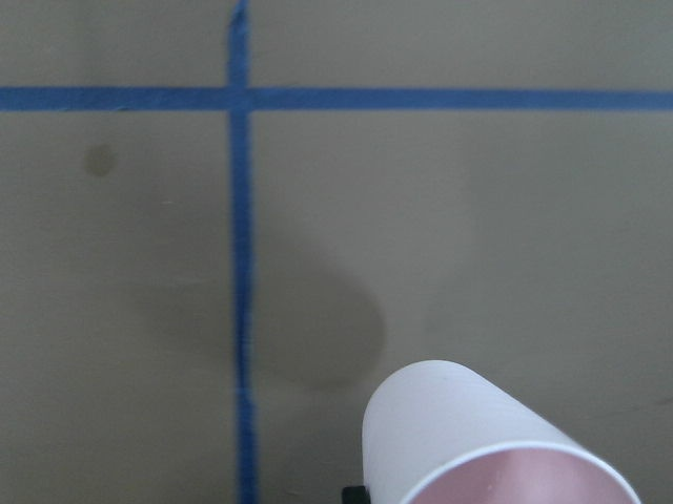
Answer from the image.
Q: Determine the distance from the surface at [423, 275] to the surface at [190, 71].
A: 14.5 cm
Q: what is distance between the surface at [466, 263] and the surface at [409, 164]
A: 5.9 cm
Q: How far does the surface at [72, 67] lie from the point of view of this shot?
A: 20.6 cm
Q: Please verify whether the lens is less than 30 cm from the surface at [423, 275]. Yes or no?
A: yes
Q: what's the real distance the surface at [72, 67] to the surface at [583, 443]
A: 32.5 cm
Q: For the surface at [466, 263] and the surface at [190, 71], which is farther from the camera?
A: the surface at [466, 263]
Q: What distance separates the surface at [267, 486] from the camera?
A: 25.0 cm
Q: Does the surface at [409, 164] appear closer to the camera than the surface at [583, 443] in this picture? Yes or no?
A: yes
